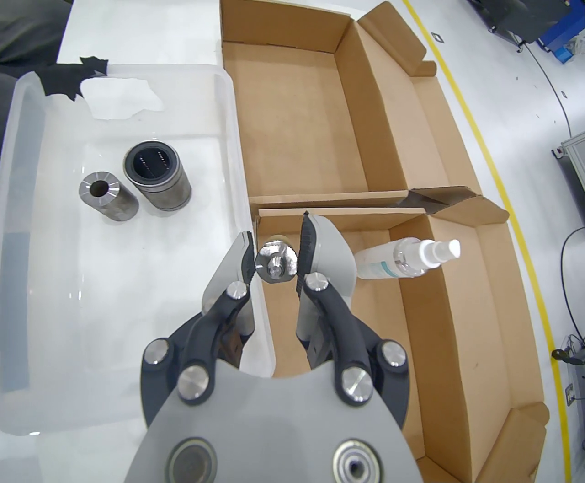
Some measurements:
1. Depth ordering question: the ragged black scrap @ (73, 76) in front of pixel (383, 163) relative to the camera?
yes
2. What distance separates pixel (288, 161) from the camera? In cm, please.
about 31.8 cm
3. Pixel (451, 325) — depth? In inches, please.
about 9.5 in
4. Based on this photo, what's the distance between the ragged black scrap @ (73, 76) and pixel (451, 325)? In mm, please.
about 473 mm
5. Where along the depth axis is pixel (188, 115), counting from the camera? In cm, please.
about 26.4 cm
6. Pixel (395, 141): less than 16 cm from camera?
no
